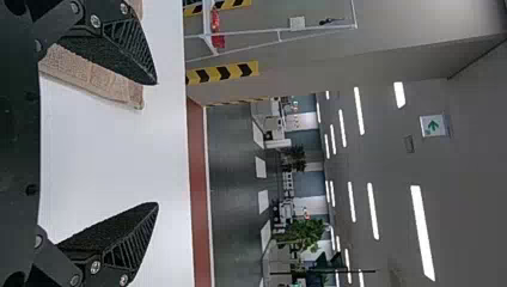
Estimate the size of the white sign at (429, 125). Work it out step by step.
True size ≈ 23.9 cm
Endpoints: (421, 126), (445, 124)
Size in the image = √((445 - 421)² + (126 - 124)²) = 24 px
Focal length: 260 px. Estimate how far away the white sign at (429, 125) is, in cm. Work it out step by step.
Distance = focal length × true size / size in the image = 260 × 23.9 / 24 = 258.9 cm
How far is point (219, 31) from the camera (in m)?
2.081
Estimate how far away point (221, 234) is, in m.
3.432
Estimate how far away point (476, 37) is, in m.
1.929
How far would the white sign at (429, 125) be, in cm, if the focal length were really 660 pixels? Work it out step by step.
Distance = focal length × true size / size in the image = 660 × 23.9 / 24 = 657.2 cm
